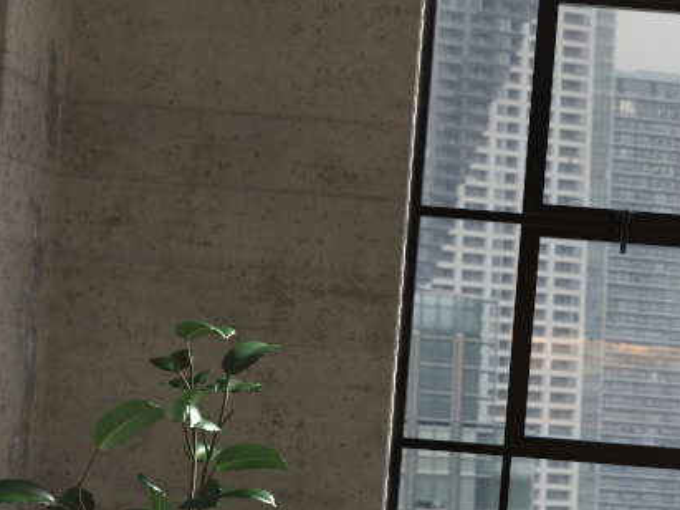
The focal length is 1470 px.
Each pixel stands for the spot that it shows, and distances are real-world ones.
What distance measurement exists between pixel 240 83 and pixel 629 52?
1.04 meters

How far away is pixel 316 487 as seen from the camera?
388 centimetres

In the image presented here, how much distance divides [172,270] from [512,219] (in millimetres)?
910

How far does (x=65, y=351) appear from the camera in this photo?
398 centimetres

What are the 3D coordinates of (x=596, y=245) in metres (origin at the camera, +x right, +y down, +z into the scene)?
(0.69, -0.03, 3.91)

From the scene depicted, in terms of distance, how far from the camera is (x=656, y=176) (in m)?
3.90

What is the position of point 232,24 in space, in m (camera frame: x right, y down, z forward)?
(-0.28, -0.60, 3.98)

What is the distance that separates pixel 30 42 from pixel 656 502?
198cm

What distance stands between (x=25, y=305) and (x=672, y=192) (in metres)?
1.71

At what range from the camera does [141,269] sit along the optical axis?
3970 mm

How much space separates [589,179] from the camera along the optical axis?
392cm

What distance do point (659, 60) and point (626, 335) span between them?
2.43 ft

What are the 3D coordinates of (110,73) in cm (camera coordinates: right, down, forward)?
(-60, -47, 401)

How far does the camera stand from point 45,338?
3981mm

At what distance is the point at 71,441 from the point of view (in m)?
3.96

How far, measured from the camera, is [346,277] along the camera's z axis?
3.91 metres

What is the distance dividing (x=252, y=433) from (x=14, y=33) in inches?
45.5

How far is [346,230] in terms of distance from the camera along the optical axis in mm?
3913
